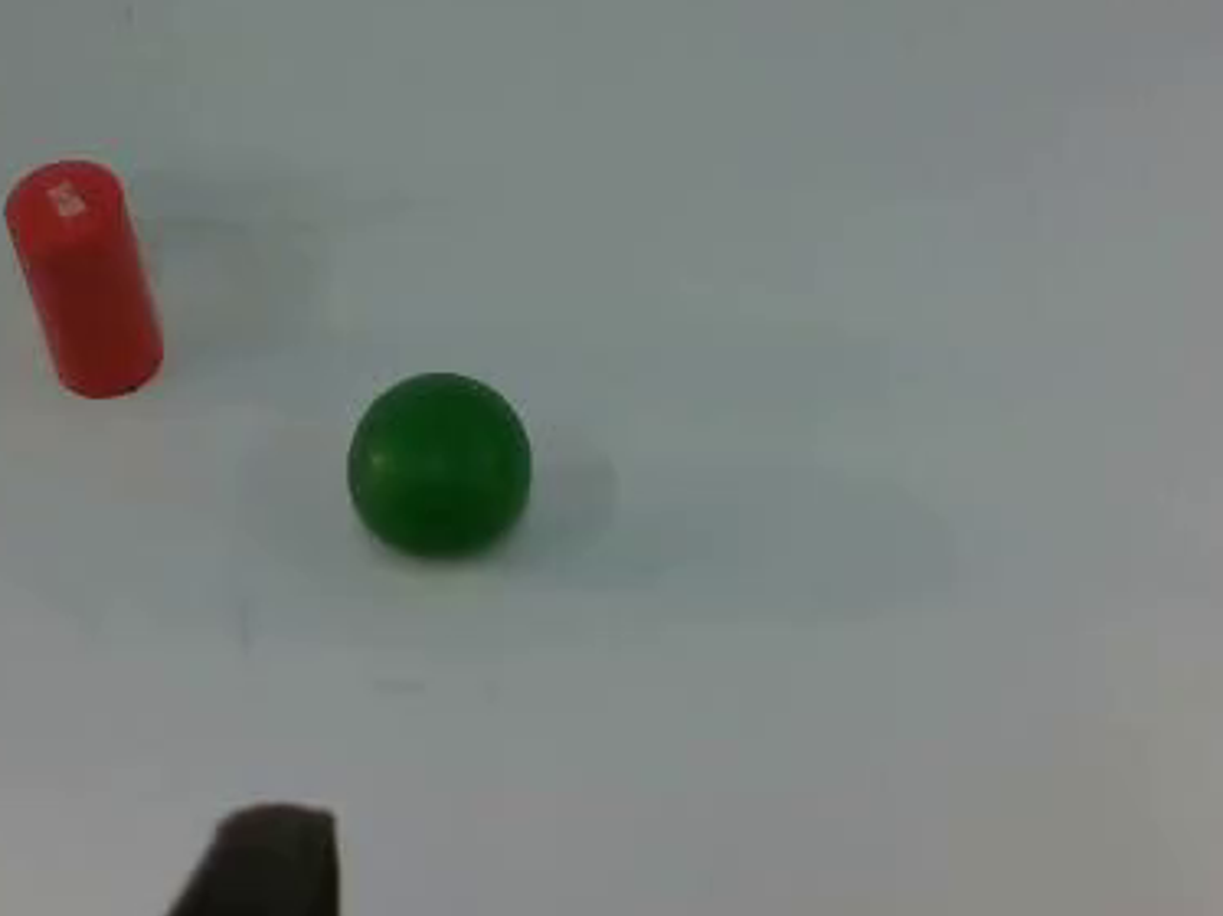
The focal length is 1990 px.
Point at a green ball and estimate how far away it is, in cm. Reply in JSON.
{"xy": [436, 462], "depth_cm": 45.2}
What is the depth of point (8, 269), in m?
0.546
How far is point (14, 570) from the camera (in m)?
0.480
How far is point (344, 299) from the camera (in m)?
0.532
